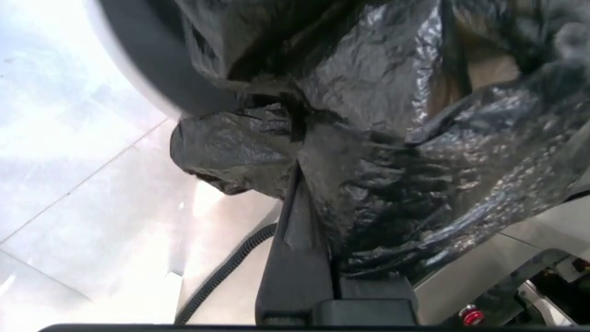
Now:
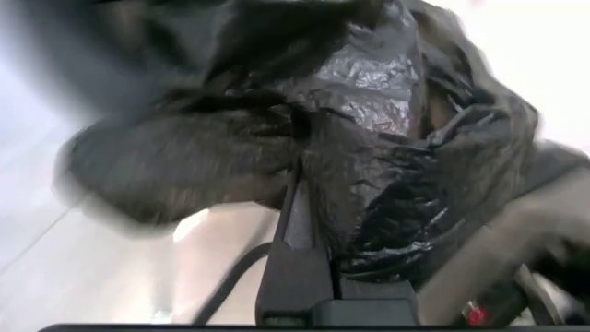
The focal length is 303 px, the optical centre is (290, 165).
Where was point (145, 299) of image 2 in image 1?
[161, 258]
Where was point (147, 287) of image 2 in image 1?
[165, 247]
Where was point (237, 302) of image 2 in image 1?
[244, 276]
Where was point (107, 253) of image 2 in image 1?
[134, 210]
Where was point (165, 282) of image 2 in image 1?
[182, 246]
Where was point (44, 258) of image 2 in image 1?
[80, 205]
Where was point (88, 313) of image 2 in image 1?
[111, 262]
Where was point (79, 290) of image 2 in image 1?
[106, 239]
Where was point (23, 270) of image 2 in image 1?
[62, 213]
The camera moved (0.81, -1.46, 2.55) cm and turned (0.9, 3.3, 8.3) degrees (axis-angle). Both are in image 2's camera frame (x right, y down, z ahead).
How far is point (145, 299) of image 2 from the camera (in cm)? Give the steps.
In image 1: (161, 258)
Lens distortion: small
Without the rotation = (161, 258) rotated by (-0.9, -3.3, -8.3) degrees = (155, 285)
Parallax in y = 285 − 299 = -14 px
Pixels from centre = 285 − 165 = 120 px
Depth = (focal length × move down − pixels from centre × move ahead) / parallax = (303 × (-1.46) − 120 × 2.55) / (-14) = (-442.38 − 306) / (-14) = -748.38 / (-14) = 53.5 cm
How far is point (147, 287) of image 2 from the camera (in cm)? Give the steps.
In image 1: (165, 247)
Lens distortion: small
Without the rotation = (165, 247) rotated by (-0.9, -3.3, -8.3) degrees = (158, 273)
Parallax in y = 273 − 287 = -14 px
Pixels from centre = 273 − 165 = 108 px
Depth = (focal length × move down − pixels from centre × move ahead) / parallax = (303 × (-1.46) − 108 × 2.55) / (-14) = (-442.38 − 275.4) / (-14) = -717.78 / (-14) = 51.3 cm
